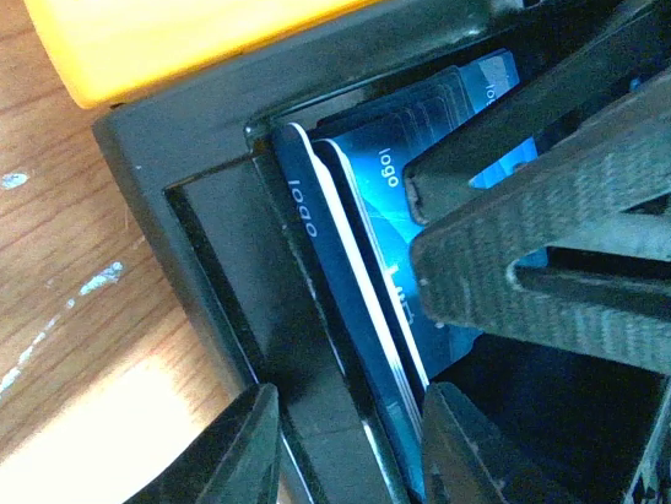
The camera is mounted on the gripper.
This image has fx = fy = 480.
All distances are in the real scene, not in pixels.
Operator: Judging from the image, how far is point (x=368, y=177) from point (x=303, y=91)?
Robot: Around 4.3 centimeters, point to point.
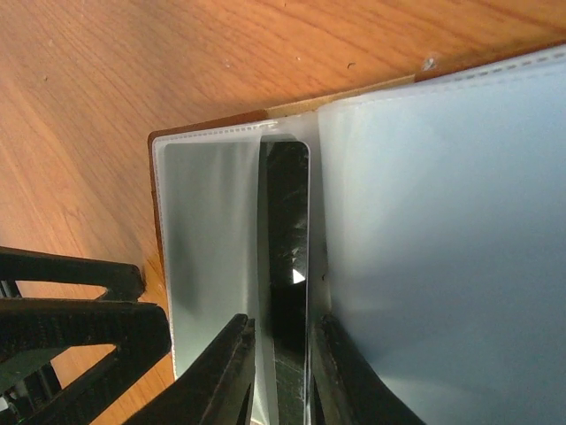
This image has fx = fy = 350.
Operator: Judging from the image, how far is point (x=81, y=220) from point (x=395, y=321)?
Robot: Around 18.5 centimeters, point to point.
